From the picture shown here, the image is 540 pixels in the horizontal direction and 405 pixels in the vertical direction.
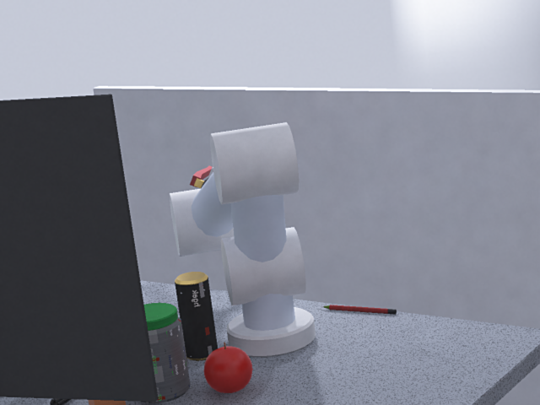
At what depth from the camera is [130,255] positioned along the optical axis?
61.28 inches

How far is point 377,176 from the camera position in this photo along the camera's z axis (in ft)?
8.420

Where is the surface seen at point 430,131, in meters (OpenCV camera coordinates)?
(0.302, -0.134, 2.469)

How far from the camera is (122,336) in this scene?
159.3 cm

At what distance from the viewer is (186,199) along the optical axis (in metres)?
2.194

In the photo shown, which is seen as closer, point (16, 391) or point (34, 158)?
point (34, 158)

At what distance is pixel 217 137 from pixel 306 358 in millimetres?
373

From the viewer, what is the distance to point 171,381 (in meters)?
1.930

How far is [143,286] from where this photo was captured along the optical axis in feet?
8.123

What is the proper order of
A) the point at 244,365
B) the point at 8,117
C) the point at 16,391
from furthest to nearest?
the point at 244,365 → the point at 16,391 → the point at 8,117

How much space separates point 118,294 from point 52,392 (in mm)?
174

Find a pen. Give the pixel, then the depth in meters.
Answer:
(361, 310), 2.201 meters

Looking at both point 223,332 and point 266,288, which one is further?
point 223,332

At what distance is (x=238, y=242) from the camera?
2.041m

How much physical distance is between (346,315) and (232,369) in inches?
13.71

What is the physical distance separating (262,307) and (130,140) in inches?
37.35

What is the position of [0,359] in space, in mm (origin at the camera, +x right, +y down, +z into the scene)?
(-340, 198, 1661)

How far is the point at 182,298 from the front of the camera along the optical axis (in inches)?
80.84
